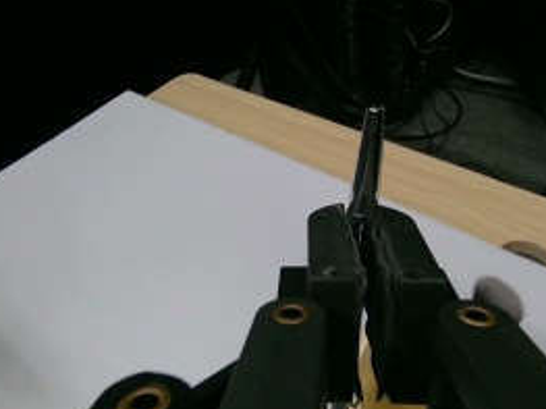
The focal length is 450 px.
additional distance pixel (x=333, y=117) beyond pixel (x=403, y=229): 147.7 cm
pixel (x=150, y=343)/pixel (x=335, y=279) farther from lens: Pixel (x=150, y=343)
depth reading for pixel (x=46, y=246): 47.2 cm
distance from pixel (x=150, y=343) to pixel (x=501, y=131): 140.7 cm
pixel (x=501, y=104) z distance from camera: 151.8 cm
